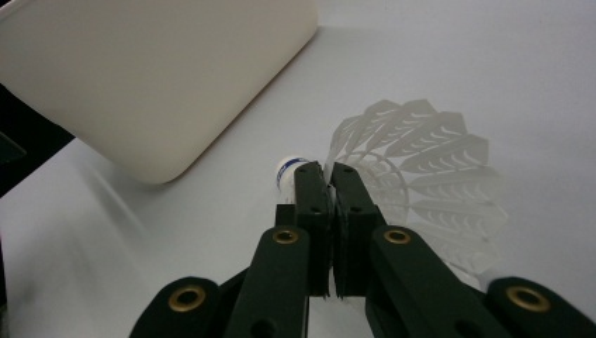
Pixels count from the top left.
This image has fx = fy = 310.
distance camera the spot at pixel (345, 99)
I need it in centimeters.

About 23.4 centimeters from the camera.

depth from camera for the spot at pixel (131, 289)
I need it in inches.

Close to 8.0 inches.

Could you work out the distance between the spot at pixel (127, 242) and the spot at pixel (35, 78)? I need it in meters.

I'd say 0.128 meters.

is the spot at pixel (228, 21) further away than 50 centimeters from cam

no

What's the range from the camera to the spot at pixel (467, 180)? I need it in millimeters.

Close to 138 millimeters.

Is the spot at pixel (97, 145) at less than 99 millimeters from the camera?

no

